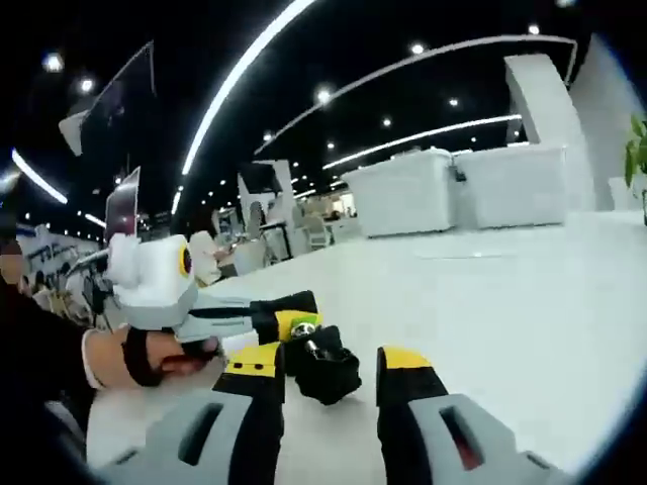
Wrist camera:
the surface at x=475, y=184 depth (from camera) (millimetres) ... 520
the surface at x=473, y=264 camera distance (millimetres) ... 303
the surface at x=260, y=191 depth estimate (millimetres) ... 1836
line length the surface at x=298, y=308 to the surface at x=317, y=338 (millimetres) ... 55
depth separation the surface at x=317, y=338 to the surface at x=398, y=320 (millimetres) ... 68
